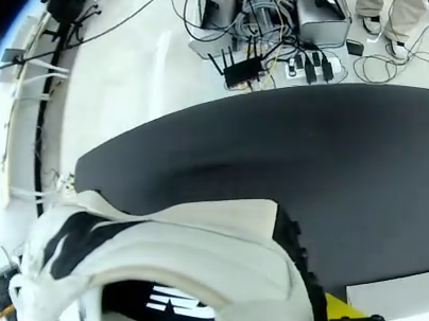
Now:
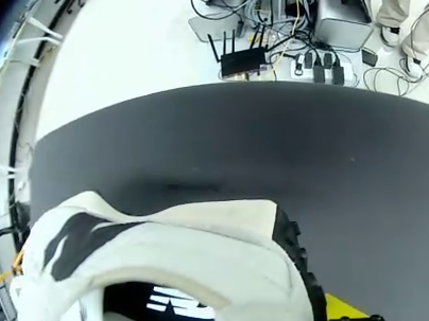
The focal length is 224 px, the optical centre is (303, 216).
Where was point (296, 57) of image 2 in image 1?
[288, 61]
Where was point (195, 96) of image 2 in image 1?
[206, 111]
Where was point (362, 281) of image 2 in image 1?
[336, 222]
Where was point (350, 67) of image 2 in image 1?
[338, 61]
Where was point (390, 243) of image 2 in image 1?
[353, 191]
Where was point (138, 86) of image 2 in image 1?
[154, 105]
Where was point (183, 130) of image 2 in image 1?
[201, 134]
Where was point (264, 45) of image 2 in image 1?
[259, 54]
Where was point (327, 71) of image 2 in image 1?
[317, 68]
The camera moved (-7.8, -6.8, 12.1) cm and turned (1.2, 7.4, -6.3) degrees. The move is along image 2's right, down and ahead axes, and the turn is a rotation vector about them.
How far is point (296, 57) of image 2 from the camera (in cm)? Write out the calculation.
In image 1: (288, 61)
Lens distortion: too large to triangulate
Depth ≈ 78.7 cm
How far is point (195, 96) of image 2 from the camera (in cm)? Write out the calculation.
In image 1: (206, 111)
Lens distortion: too large to triangulate
Depth ≈ 24.1 cm
